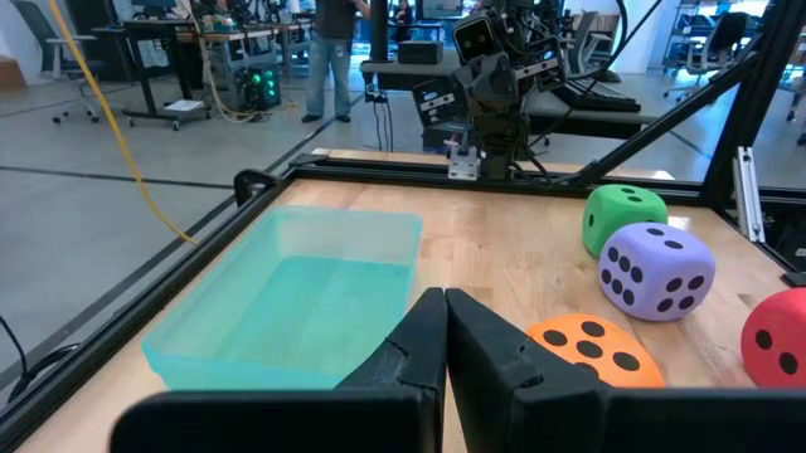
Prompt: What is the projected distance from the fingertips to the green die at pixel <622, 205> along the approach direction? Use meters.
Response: 0.367 m

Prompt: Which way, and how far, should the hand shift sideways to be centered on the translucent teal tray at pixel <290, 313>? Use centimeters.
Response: 13.1 cm left

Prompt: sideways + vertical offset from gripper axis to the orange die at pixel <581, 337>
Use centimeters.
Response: 11.2 cm right; 11.3 cm down

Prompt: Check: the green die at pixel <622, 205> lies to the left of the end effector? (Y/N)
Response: N

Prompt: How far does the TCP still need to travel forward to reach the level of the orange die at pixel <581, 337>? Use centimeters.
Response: 14.7 cm

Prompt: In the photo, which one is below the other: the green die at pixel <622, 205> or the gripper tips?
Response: the gripper tips

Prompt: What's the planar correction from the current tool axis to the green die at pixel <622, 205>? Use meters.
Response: 0.245 m right; 0.081 m down

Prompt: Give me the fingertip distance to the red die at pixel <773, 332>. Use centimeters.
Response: 37.1 cm

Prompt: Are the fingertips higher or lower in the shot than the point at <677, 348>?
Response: higher

